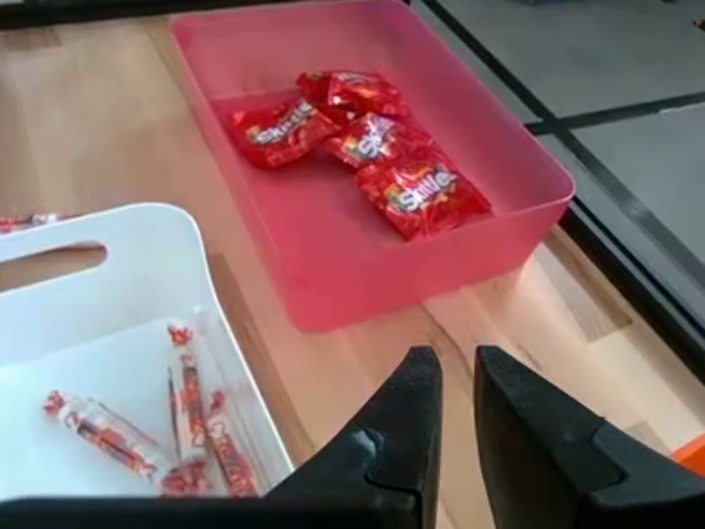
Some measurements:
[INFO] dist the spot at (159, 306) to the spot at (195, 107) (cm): 19.0
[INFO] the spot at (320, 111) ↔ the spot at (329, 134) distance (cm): 2.6
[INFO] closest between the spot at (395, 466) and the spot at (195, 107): spot at (395, 466)
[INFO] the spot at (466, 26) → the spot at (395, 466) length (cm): 259.6
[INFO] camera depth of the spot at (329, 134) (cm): 42.9
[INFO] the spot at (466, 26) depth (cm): 240.9
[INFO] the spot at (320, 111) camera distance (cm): 44.3
